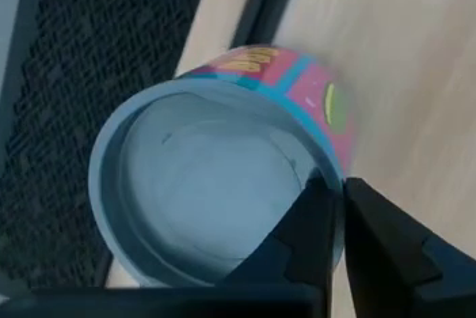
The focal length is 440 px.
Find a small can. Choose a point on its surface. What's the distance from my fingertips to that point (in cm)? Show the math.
Where the fingertips would meet: pixel (336, 199), depth ≈ 11.0 cm
Small can: pixel (214, 144), depth ≈ 11.6 cm
Ahead = object depth − fingertip depth = 11.6 − 11.0 = 0.6 cm
Right of the fingertips ≈ -3.1 cm
Down from the fingertips ≈ -1.3 cm
Total distance = √(ahead² + right² + down²) = √(0.6² + (-3.1)² + (-1.3)²) = 3.4 cm
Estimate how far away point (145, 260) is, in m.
0.118
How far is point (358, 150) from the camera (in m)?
0.166
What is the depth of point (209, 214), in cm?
12.0
